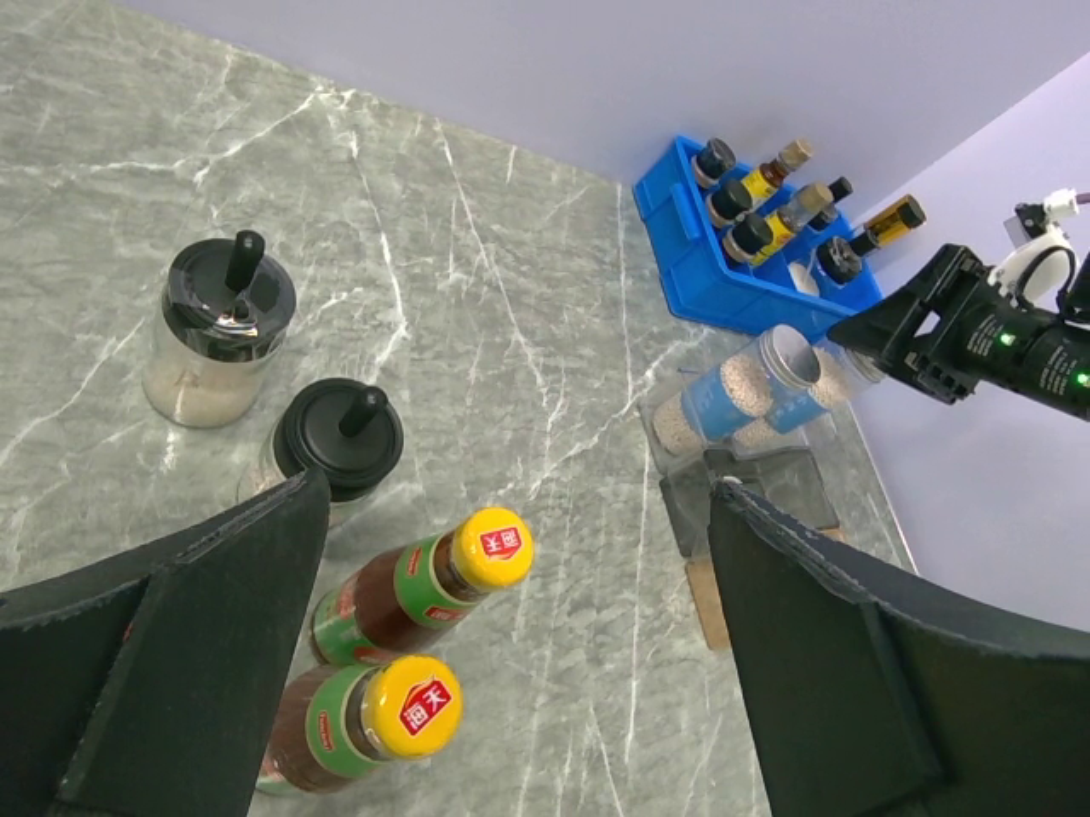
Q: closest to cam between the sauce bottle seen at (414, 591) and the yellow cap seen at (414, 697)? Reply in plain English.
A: Pretty sure it's the yellow cap.
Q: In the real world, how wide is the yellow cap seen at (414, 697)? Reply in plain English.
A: 3.3 cm, roughly.
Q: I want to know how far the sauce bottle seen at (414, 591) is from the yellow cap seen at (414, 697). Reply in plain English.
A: 7.3 cm
